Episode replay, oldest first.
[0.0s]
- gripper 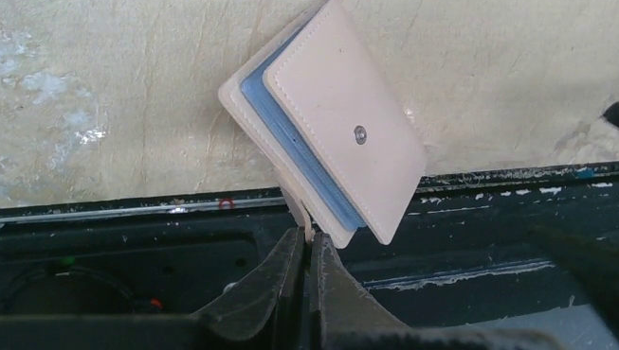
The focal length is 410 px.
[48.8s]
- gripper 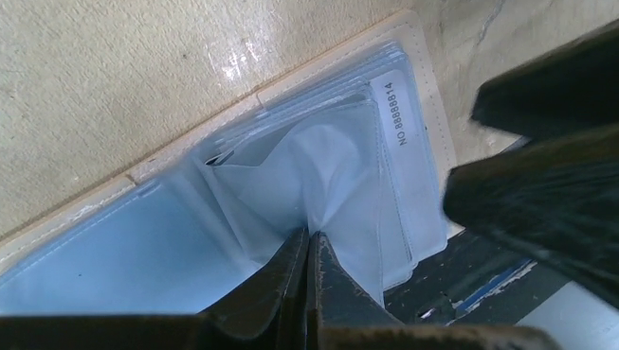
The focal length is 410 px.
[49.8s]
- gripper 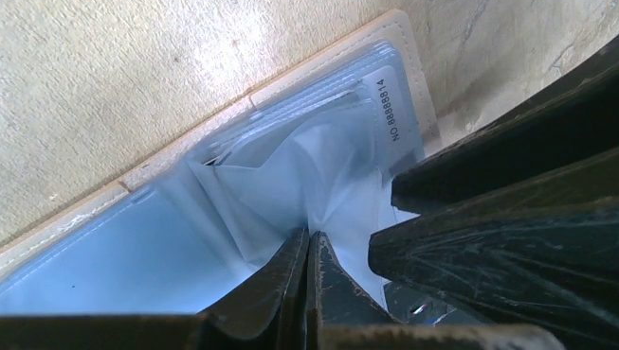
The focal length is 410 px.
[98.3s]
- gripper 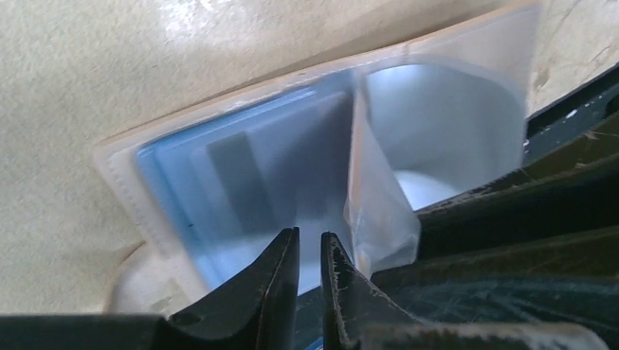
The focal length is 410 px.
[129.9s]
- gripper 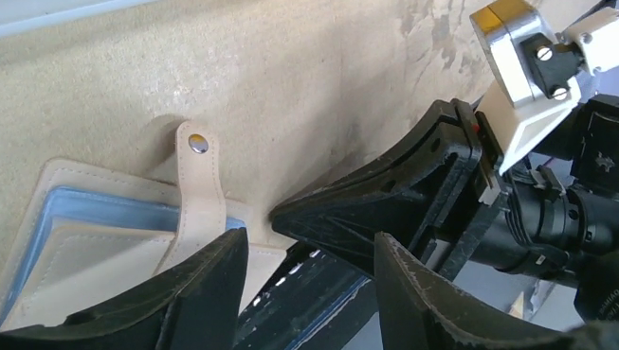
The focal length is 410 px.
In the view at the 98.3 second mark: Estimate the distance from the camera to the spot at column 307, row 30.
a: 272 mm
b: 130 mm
b
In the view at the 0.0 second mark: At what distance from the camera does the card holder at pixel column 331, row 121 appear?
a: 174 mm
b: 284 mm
a
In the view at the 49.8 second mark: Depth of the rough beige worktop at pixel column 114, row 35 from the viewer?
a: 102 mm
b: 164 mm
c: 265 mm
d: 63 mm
a
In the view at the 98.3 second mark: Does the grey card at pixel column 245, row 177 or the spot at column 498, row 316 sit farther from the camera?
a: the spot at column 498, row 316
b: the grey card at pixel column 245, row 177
b
